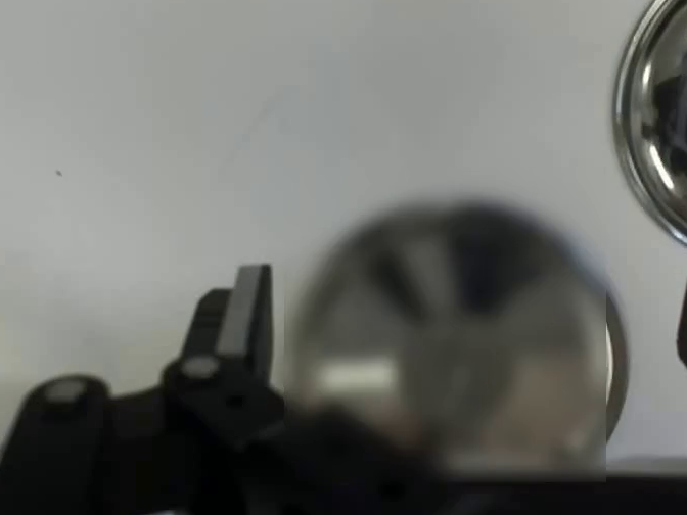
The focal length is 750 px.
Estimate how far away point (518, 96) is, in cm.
21.4
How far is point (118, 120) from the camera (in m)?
0.221
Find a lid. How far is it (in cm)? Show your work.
Location: (452, 343)
Edge pixels: (318, 277), (622, 394)
Size in the image = sqrt((622 - 318)^2 + (394 - 277)^2) = 326 px
Physical size ≈ 9.8 cm
Depth = focal length * physical size / size in the image = 750 * 9.8 / 326 = 22.5 cm
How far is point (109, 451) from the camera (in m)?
0.101
